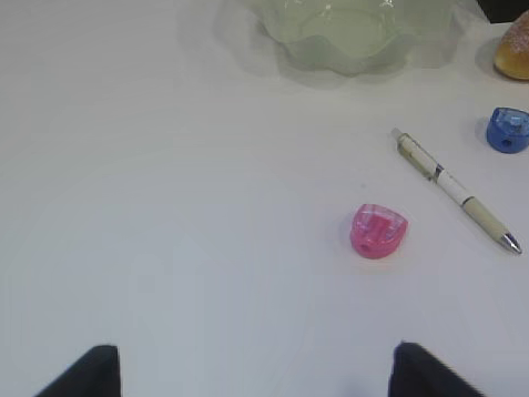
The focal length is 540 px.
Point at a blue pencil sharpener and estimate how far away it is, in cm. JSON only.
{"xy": [511, 126], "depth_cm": 45.4}
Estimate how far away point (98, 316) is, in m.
0.386
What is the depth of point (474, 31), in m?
0.567
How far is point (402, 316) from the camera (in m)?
0.375
